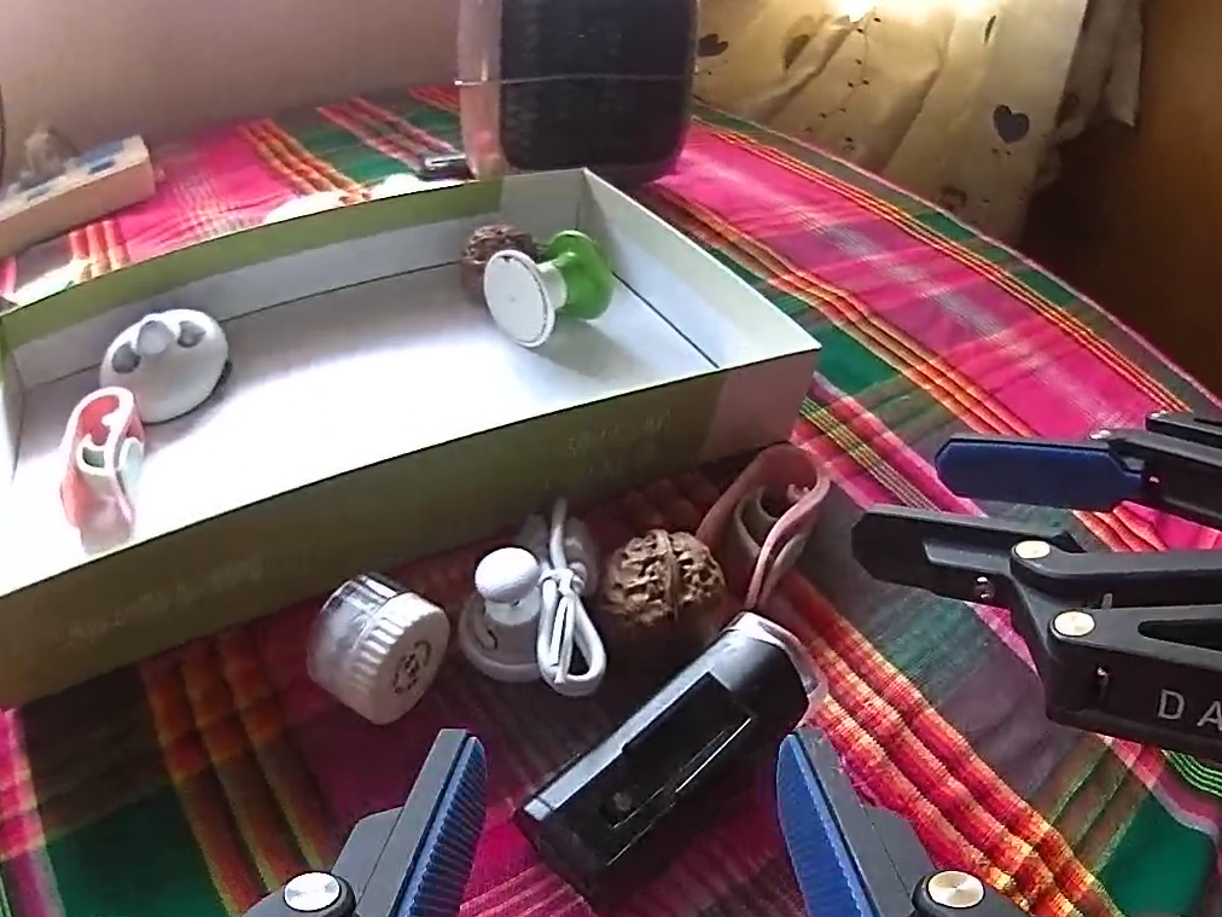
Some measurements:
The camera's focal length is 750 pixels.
the black flashlight width across (inches): 0.8
the black flashlight or the green box farther away: green box
